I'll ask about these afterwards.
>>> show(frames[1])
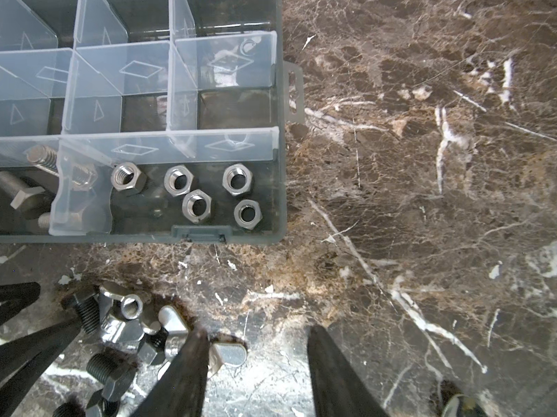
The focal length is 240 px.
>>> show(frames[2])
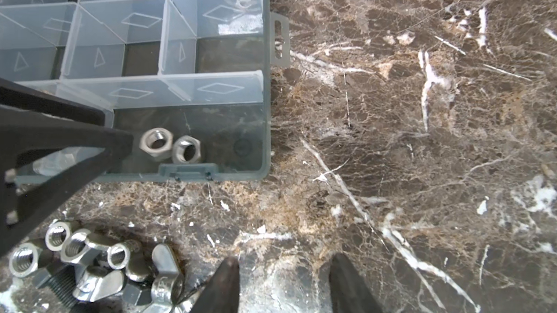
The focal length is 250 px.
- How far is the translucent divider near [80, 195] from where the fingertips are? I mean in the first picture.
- Approx. 6.3 inches
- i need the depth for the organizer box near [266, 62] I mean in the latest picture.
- Approx. 7.1 inches
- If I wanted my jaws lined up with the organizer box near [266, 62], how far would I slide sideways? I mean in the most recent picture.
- Left by 0.5 inches
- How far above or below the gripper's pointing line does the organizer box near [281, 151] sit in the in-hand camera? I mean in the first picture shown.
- Up by 1.9 inches
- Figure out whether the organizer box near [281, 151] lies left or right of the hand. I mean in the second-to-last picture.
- Right
